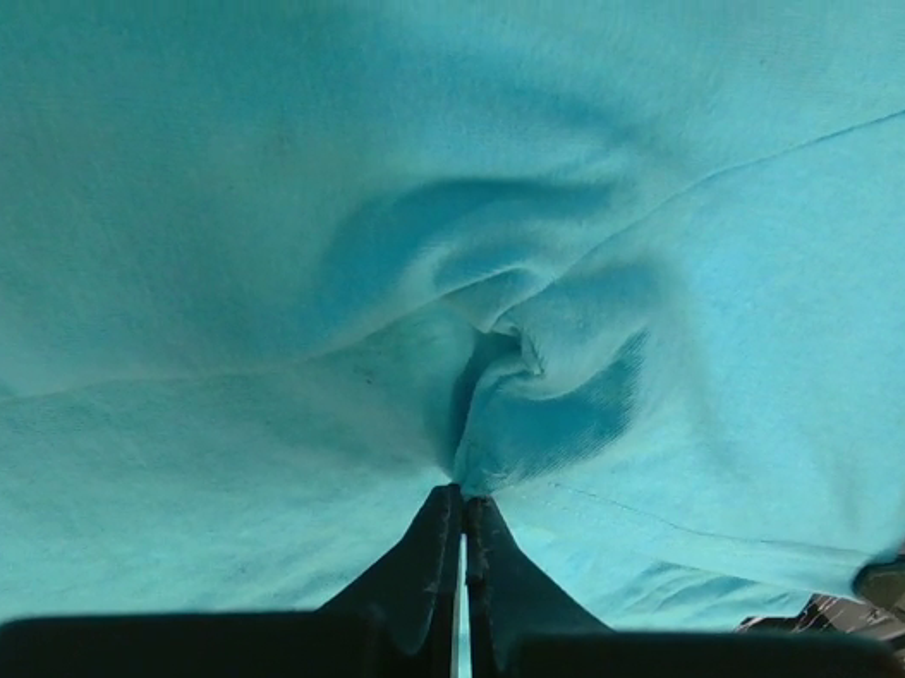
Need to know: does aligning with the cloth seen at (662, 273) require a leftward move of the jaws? no
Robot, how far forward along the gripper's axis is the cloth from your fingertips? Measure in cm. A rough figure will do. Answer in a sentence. Ignoring sideways offset, the cloth is ahead of the fingertips along the gripper's pointing direction by 3 centimeters.
